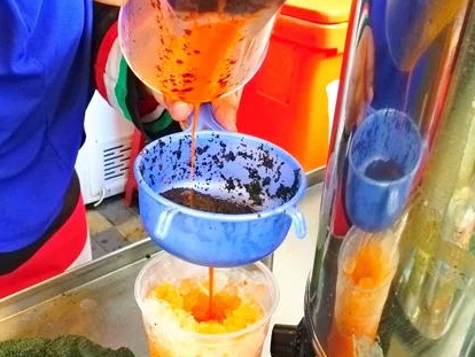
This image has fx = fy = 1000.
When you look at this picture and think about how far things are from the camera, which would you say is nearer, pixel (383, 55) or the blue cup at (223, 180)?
Pixel (383, 55).
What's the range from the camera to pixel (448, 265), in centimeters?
Maybe 57.3 cm.
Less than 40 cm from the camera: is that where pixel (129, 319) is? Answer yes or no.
No.
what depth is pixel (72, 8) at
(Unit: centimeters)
That's 95.1 cm.
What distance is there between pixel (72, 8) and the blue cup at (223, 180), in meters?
About 0.284 m.
